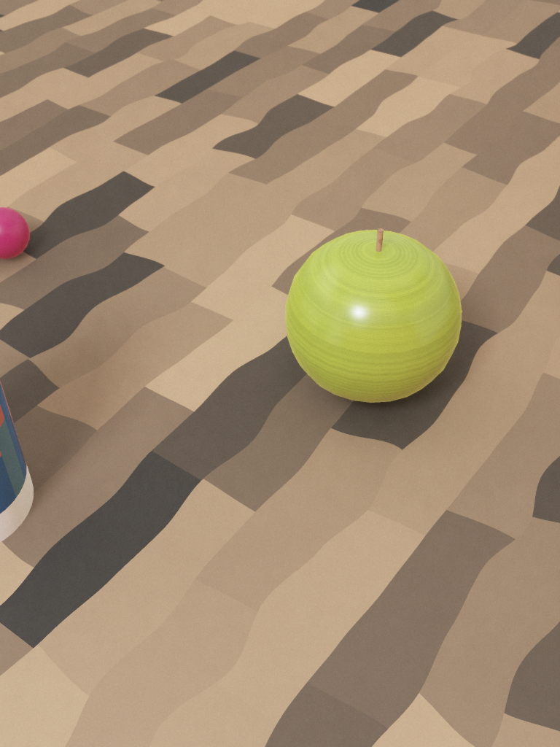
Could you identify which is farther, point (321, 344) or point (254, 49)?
point (254, 49)

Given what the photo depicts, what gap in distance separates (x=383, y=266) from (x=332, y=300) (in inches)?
1.01

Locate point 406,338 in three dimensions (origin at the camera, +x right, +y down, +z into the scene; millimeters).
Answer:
(52, -15, 352)

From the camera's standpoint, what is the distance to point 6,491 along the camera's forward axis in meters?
0.333

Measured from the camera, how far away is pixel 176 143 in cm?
58.0

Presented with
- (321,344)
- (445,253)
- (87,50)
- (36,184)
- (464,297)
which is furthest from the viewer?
(87,50)

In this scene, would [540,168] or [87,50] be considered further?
[87,50]

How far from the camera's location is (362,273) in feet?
1.166

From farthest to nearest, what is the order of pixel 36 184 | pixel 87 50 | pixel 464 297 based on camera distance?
pixel 87 50
pixel 36 184
pixel 464 297

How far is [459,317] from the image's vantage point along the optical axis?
1.222ft

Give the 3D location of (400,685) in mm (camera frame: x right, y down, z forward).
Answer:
(42, 109, 300)

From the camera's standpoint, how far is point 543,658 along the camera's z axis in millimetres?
307

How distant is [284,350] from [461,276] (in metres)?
0.115

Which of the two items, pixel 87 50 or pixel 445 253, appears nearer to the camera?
pixel 445 253

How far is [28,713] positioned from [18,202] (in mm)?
331

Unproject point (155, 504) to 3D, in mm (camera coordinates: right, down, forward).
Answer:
(-52, 55, 357)

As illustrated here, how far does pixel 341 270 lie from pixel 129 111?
1.056 feet

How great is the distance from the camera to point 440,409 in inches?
15.63

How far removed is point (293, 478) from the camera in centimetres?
36.7

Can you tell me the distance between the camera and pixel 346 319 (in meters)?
0.352

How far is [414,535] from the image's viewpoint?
346 mm

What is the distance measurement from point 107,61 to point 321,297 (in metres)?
0.413

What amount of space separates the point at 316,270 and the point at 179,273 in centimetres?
12.9
